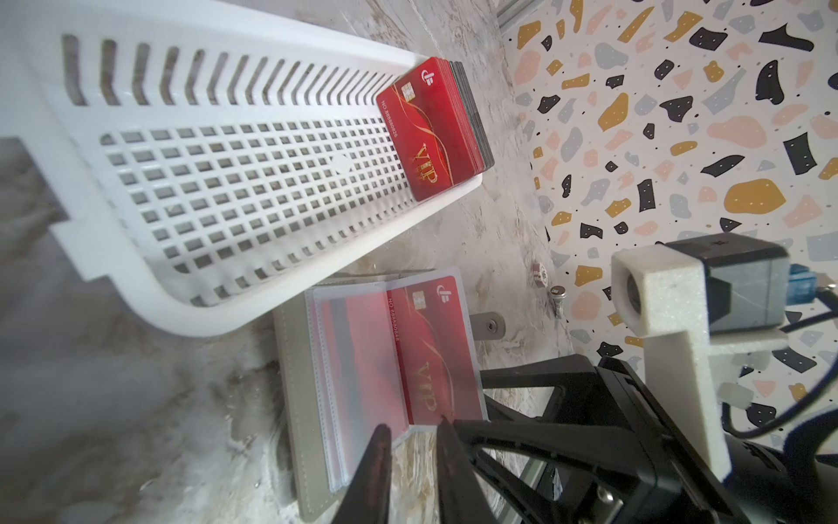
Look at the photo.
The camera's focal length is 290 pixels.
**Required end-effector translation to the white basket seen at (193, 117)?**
0.101 m left, 0.087 m up and 0.087 m forward in the gripper frame.

